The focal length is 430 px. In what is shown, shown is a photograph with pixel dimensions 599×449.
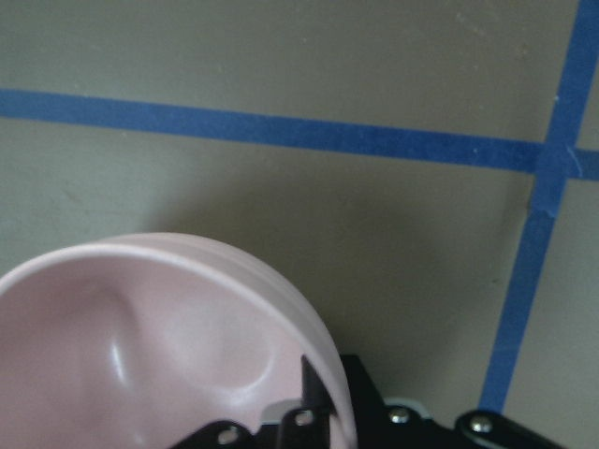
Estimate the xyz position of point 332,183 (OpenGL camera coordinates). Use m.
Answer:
(0.011, 0.015, -0.155)

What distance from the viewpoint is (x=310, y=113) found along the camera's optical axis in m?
0.15

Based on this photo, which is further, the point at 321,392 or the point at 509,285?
the point at 509,285

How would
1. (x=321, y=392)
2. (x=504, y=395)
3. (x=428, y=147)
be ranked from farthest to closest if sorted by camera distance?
1. (x=504, y=395)
2. (x=428, y=147)
3. (x=321, y=392)

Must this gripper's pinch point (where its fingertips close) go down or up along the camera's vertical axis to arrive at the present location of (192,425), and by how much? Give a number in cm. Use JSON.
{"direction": "down", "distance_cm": 2.2}

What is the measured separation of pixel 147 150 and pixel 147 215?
0.082 ft

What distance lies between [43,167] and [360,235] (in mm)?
122

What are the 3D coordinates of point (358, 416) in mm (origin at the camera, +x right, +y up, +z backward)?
(15, -51, -115)

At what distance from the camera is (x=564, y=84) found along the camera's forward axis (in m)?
0.14

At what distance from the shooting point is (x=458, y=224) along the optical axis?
155 millimetres

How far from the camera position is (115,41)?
147 mm

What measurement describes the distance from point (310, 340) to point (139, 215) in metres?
0.09

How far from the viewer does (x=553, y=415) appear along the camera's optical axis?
0.17 m

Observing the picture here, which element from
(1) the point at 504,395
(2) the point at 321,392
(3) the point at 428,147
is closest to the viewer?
(2) the point at 321,392

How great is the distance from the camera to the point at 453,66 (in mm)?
140

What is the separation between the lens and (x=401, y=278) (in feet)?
0.54

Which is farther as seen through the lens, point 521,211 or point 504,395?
point 504,395

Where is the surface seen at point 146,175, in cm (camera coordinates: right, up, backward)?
(-5.7, 1.9, -16.0)

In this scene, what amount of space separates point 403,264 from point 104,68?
0.13m

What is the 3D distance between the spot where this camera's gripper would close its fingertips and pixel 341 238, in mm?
53

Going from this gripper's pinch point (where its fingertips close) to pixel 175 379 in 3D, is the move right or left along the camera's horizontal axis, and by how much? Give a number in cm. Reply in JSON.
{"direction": "left", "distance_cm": 6.2}

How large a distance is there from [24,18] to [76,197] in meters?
0.06

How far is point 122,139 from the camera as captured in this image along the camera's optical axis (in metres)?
0.16

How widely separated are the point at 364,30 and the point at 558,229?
0.10 m

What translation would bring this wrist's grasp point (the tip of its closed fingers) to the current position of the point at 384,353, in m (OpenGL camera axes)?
(0.021, 0.007, -0.013)

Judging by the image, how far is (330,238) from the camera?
0.16 m
